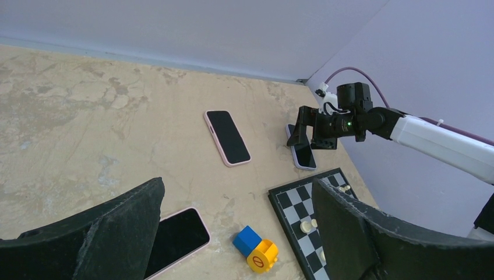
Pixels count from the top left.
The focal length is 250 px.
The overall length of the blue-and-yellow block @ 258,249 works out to 80 mm.
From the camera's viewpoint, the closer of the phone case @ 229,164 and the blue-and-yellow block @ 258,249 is the blue-and-yellow block.
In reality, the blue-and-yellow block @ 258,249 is 50 mm wide.
